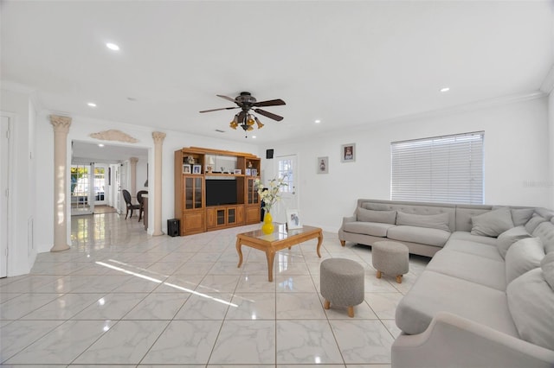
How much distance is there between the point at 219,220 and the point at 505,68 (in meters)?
5.71

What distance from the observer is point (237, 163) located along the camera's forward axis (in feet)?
21.5

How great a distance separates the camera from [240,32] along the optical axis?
182 centimetres

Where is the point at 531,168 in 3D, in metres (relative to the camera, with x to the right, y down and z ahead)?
(3.69, -0.22, 3.15)

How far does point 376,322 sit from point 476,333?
42.7 inches

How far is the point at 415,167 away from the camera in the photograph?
4.19 meters

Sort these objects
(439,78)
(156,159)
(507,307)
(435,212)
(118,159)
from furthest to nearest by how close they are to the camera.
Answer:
(118,159) > (156,159) > (435,212) > (439,78) > (507,307)

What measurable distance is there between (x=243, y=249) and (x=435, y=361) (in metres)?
3.27

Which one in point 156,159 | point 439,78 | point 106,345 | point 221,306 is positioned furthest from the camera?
point 156,159

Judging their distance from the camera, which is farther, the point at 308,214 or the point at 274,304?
the point at 308,214

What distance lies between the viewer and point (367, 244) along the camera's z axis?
12.5 ft

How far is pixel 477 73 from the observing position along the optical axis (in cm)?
252

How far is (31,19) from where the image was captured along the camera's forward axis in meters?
1.68

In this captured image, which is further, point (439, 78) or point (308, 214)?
point (308, 214)

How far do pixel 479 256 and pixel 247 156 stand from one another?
529 cm

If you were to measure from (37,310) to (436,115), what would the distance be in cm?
597

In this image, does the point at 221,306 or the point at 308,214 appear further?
the point at 308,214

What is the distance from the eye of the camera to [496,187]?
133 inches

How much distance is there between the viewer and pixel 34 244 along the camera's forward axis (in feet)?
11.2

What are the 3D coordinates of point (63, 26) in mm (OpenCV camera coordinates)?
(-1722, -1275, 1748)

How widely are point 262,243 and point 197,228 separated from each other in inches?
120

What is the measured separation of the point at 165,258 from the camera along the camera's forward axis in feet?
11.5

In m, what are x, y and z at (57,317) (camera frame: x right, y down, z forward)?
(-1.99, 1.21, 1.96)
